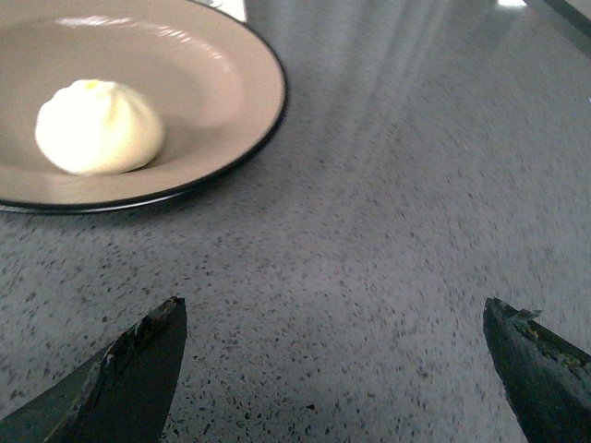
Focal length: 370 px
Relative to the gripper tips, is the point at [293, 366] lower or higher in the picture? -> lower
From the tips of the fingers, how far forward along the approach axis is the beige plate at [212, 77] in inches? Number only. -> 8.3
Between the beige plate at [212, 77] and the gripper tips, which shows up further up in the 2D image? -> the beige plate at [212, 77]
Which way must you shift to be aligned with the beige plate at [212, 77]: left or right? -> left
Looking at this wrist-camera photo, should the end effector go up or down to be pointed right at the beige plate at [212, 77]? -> up
